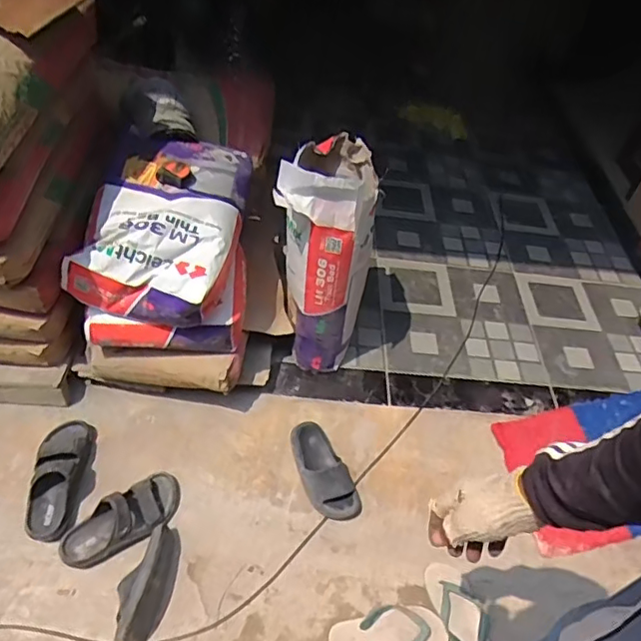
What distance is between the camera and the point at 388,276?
6.709ft

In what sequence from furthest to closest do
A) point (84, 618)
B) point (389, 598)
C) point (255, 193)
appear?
point (255, 193) → point (389, 598) → point (84, 618)

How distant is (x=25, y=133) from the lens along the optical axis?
3.687 ft

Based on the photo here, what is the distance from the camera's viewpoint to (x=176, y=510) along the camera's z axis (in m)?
1.45

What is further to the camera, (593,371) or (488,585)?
(593,371)

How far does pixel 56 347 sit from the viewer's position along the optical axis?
1.44 m

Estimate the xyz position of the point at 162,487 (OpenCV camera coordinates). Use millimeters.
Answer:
(-405, 428, 1460)

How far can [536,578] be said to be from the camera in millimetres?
1482

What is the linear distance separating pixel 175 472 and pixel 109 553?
0.794ft

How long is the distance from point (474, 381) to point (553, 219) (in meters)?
0.98

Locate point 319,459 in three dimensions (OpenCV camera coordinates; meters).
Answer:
(-0.004, 0.370, 1.514)

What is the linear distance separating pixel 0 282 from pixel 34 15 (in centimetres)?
53.5

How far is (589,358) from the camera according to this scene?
1.96m

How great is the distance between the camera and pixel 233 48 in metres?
2.15

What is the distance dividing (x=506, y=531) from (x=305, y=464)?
970mm

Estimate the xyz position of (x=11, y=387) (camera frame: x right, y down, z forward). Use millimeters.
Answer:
(-818, 179, 1511)

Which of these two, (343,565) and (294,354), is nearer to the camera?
(343,565)

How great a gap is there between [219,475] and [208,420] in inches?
5.98

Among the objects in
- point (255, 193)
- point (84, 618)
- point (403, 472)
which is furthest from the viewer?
point (255, 193)

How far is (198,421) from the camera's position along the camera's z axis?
1565 mm

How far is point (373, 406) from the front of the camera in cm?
165.9

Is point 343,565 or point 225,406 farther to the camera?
point 225,406

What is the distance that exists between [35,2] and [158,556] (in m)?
1.20
